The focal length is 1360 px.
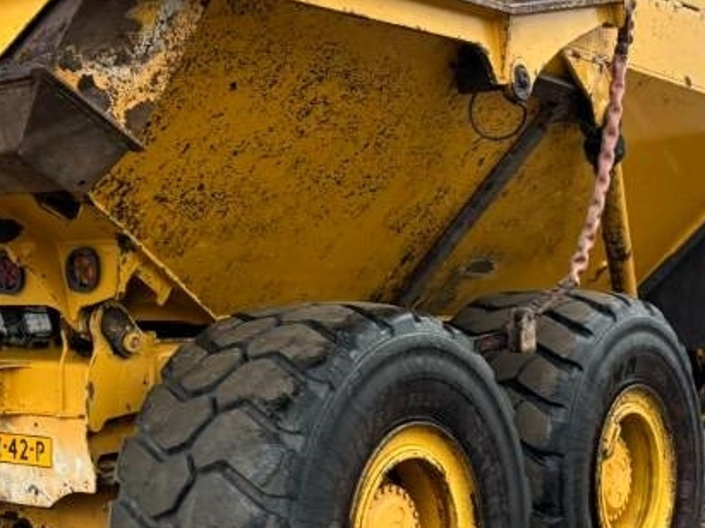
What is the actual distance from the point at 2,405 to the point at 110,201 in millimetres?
1004

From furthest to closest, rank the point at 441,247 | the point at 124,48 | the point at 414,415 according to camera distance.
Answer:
the point at 441,247 → the point at 414,415 → the point at 124,48

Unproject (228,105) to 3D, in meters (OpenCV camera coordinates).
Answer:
(-0.31, -0.40, 3.42)

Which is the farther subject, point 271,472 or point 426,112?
point 426,112

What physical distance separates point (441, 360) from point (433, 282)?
3.47 feet

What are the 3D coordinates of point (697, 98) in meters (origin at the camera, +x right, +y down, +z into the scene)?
(1.33, -0.64, 5.38)

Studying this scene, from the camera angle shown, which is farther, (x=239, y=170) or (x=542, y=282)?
(x=542, y=282)

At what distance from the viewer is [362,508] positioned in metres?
3.46

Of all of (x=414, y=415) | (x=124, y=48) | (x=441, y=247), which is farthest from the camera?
(x=441, y=247)

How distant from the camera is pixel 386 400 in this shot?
3466 millimetres

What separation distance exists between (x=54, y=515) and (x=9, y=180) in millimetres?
1450

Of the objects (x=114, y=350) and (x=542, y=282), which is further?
(x=542, y=282)

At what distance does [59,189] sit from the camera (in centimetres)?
316

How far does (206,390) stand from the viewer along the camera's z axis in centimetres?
333

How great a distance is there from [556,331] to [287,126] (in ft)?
4.08

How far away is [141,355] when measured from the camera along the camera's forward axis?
12.5 feet

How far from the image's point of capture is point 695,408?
488cm

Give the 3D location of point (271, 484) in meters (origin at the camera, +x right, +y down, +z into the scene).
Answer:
(-0.19, 0.51, 3.14)

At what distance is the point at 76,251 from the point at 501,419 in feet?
4.23

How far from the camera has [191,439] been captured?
10.6 feet

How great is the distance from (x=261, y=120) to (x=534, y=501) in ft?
4.85

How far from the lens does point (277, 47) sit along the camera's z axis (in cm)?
339

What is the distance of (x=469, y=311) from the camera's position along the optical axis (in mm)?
4468
